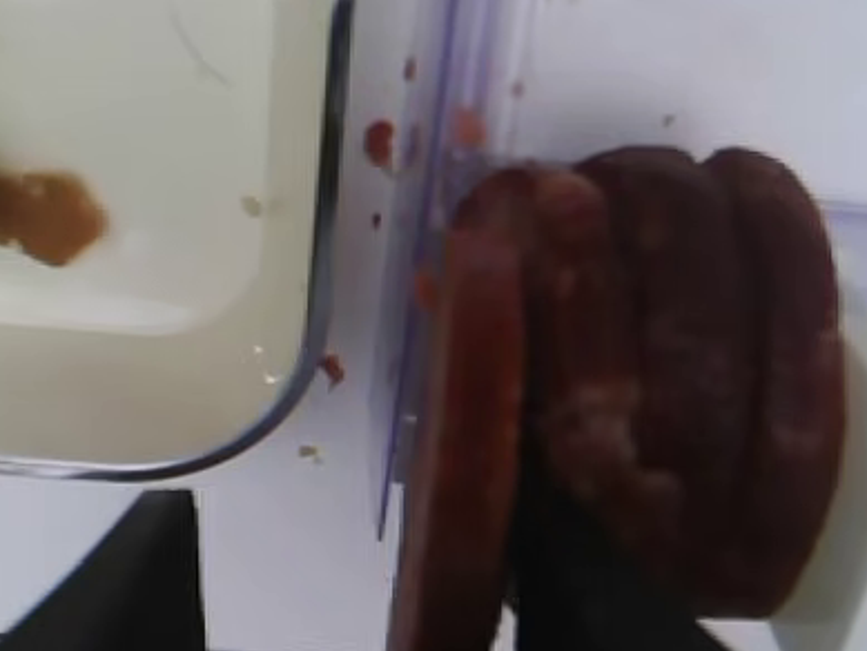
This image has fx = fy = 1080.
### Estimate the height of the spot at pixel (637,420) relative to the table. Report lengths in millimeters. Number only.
56

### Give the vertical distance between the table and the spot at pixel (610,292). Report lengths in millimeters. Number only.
49

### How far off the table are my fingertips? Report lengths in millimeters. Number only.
62

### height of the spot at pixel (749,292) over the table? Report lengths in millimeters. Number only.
48

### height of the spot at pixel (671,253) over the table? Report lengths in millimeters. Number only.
45

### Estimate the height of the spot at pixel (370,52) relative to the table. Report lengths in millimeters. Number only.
0

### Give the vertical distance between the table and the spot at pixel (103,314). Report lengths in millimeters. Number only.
0

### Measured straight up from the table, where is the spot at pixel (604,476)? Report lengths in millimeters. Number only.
59

